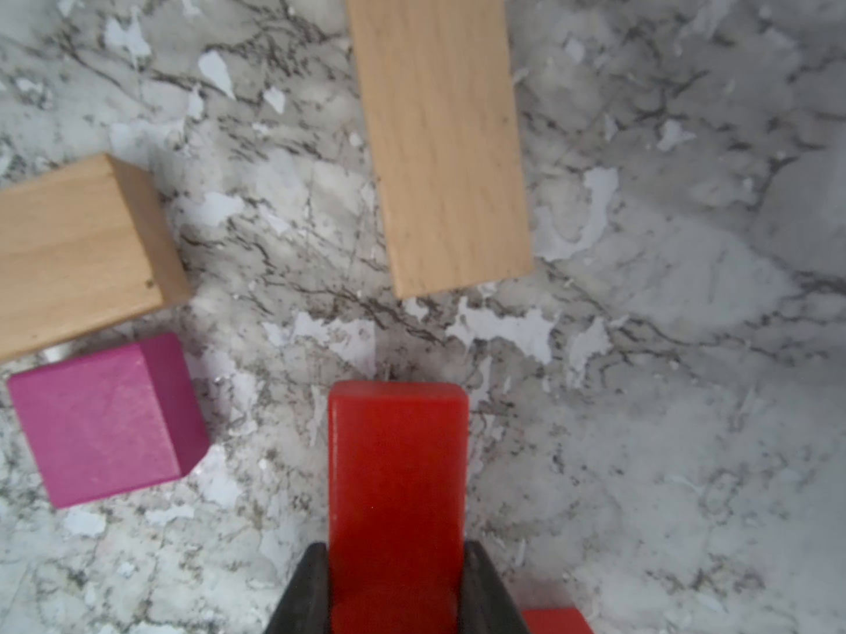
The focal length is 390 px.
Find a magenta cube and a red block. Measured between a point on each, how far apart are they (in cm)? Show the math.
Magenta cube: at (107, 408), depth ~ 8.3 cm
Red block: at (399, 425), depth ~ 7.6 cm
Offset across the image ~ 6.2 cm
Depth offset = 8.3 - 7.6 = 0.7 cm
Straight-line distance = sqrt(offset across the image**2 + depth offset**2) = sqrt(6.2**2 + 0.7**2) = 6.2 cm
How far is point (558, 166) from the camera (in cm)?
9.2
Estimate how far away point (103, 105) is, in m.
0.087
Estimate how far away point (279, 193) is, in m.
0.091
